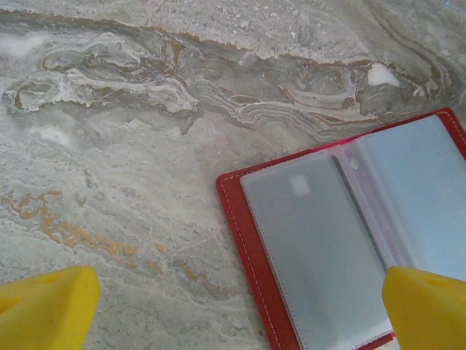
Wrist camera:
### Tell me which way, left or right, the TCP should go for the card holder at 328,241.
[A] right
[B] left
A

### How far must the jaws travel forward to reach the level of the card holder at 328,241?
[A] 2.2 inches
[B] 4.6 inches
A

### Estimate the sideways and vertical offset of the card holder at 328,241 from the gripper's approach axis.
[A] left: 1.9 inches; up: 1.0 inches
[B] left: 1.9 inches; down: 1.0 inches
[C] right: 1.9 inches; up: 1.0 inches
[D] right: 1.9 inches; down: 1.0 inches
D

